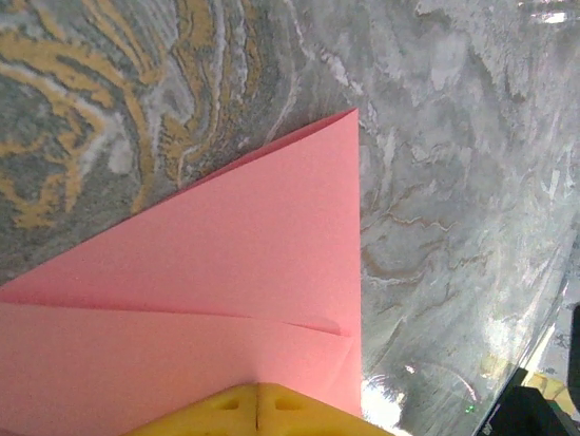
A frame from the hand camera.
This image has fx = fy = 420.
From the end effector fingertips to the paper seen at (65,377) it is five centimetres.
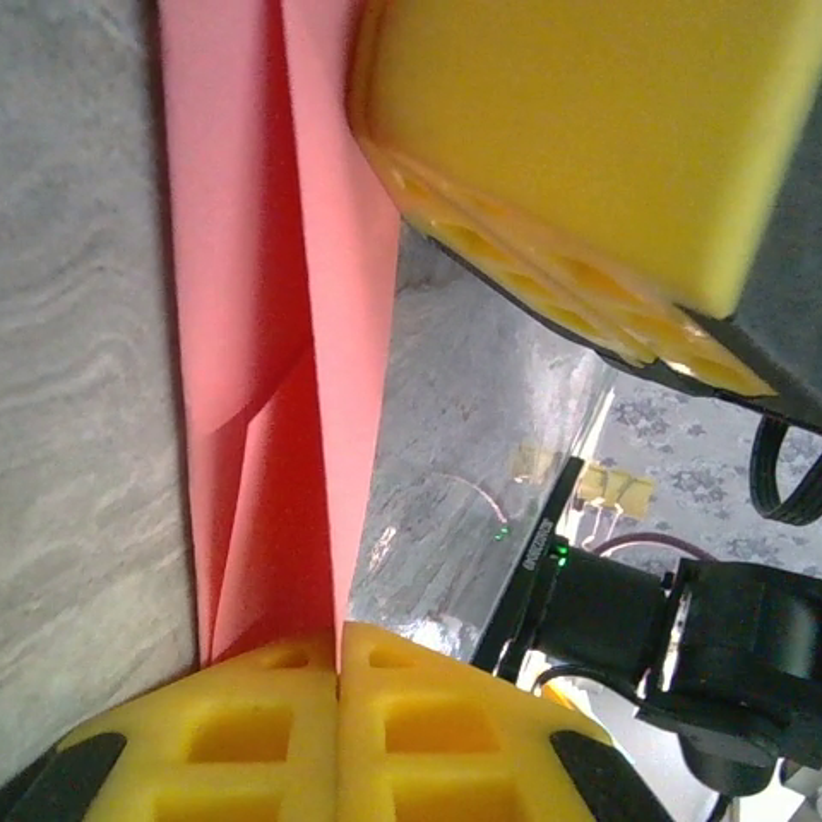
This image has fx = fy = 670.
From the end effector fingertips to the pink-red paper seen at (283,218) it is six centimetres.
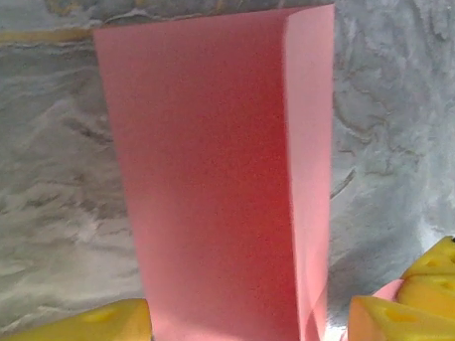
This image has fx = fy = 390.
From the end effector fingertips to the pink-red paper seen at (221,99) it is five centimetres.
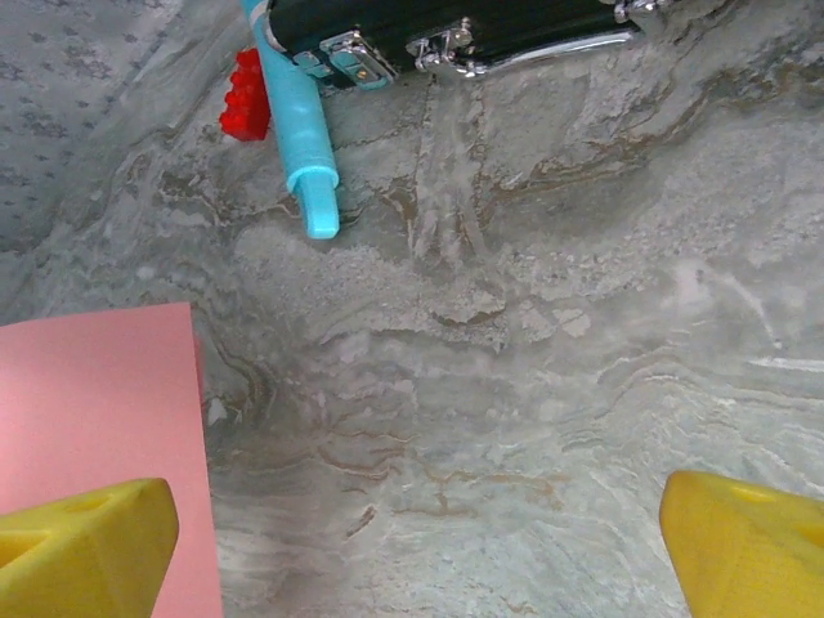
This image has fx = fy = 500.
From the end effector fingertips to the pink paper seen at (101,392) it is eighteen centimetres.
